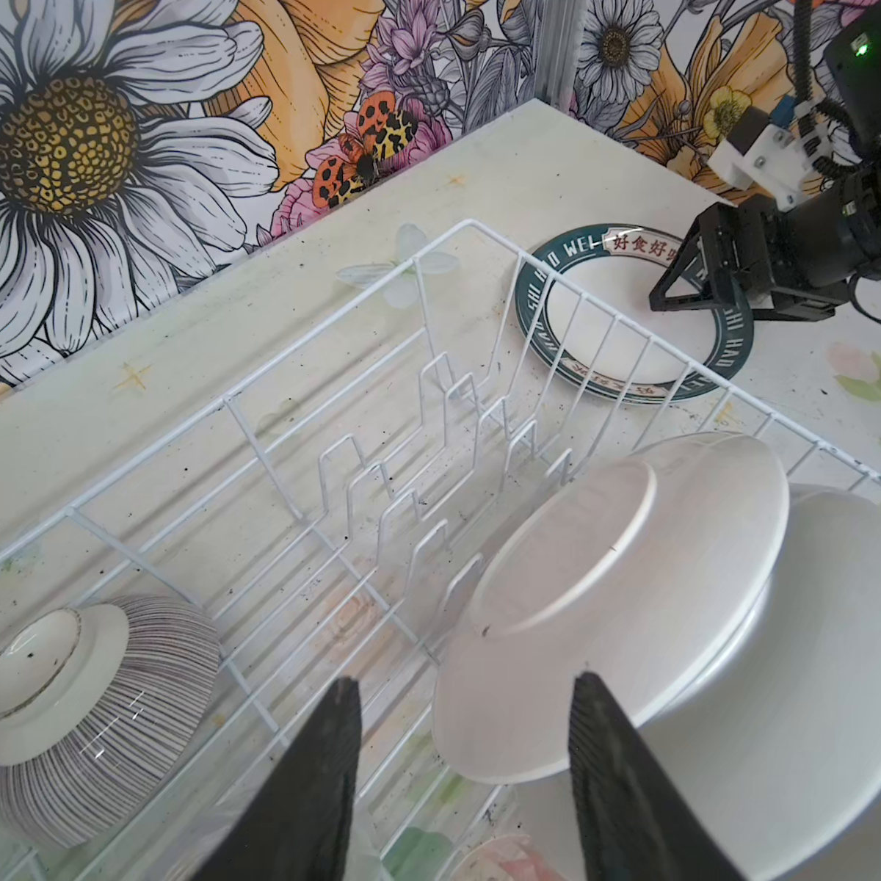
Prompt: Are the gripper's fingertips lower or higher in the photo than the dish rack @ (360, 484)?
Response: lower

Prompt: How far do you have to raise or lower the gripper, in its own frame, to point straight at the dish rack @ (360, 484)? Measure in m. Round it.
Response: 0.12 m down

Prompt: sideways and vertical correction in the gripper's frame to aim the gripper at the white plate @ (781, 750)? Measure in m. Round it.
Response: 0.09 m right, then 0.06 m down

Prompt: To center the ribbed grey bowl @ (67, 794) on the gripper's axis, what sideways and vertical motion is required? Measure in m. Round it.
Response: 0.17 m left, then 0.15 m down

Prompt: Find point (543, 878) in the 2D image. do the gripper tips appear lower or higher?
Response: higher

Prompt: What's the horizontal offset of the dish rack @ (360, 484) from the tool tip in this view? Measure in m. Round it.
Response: 0.08 m left

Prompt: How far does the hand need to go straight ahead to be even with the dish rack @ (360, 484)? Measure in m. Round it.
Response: 0.25 m

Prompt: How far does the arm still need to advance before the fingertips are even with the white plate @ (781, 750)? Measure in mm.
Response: 27 mm

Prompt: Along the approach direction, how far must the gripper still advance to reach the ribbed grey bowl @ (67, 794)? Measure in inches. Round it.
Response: 3 in

